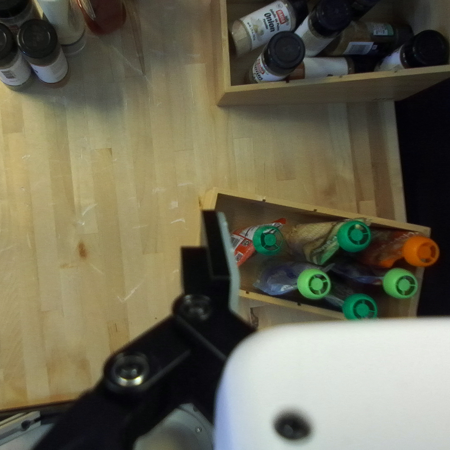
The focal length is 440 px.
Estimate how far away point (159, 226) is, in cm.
59.9
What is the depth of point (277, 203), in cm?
55.3
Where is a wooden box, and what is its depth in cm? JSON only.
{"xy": [357, 86], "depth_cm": 55.5}
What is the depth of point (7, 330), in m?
0.579
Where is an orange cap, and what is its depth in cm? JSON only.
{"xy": [421, 249], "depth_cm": 44.9}
